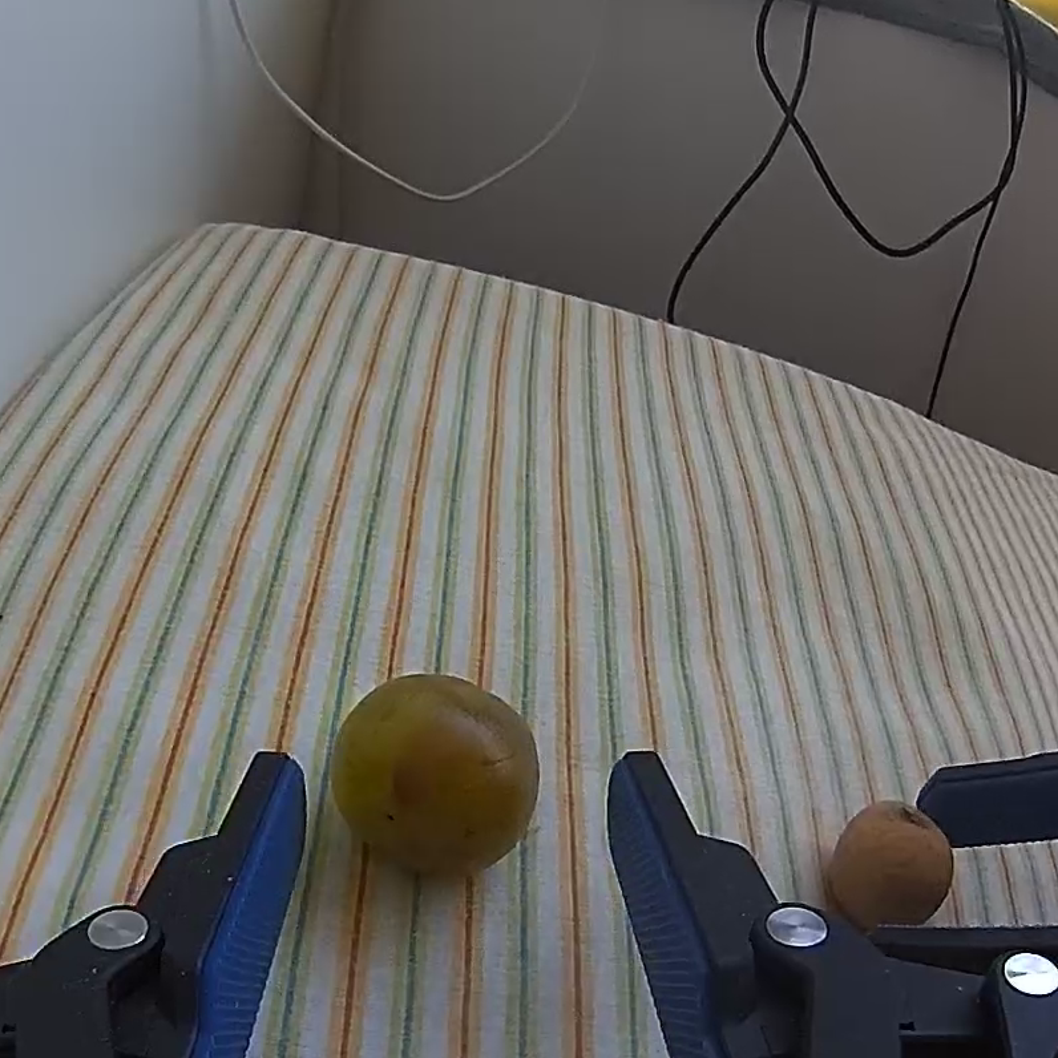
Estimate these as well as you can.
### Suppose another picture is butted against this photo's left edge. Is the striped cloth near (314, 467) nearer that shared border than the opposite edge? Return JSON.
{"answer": "yes"}

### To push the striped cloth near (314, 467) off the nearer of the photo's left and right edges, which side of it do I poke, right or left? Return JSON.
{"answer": "right"}

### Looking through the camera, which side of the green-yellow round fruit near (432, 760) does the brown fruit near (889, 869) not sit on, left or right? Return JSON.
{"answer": "left"}

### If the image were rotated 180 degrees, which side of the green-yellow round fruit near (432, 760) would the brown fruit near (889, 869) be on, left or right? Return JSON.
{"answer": "left"}

